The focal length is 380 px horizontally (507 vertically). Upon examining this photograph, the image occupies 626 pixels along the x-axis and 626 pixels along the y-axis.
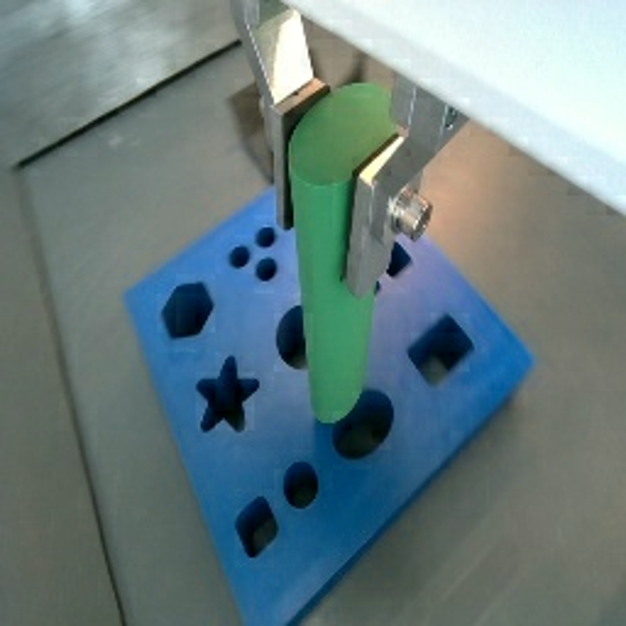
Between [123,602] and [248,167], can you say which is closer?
[123,602]

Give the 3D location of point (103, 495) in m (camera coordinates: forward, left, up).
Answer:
(0.301, 0.160, -0.107)

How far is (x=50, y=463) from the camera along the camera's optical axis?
28.9 centimetres

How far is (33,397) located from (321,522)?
25.0 cm

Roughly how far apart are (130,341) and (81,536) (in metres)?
0.132

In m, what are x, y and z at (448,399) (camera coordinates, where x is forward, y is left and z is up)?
(0.259, -0.097, -0.043)

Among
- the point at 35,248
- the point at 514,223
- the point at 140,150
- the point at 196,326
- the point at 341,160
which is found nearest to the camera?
the point at 341,160

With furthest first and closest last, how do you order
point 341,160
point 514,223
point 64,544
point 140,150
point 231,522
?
1. point 140,150
2. point 514,223
3. point 64,544
4. point 231,522
5. point 341,160

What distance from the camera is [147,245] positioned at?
1.332ft

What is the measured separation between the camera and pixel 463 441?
248 mm

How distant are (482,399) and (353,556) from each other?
4.56 inches

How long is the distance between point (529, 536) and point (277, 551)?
6.98 inches

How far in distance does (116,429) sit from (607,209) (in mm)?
488

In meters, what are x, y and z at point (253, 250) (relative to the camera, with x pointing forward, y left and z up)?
(0.327, 0.045, 0.042)

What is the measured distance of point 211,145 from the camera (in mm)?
465

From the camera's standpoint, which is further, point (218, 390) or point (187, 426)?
point (218, 390)

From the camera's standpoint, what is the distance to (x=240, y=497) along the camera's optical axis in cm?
24.4

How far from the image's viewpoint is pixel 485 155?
1.380ft

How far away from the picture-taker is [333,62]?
0.514 m

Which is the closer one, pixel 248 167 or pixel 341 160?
pixel 341 160

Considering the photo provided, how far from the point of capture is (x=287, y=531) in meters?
0.233

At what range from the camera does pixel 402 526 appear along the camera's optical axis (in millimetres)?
274

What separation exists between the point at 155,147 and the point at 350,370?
38.7cm
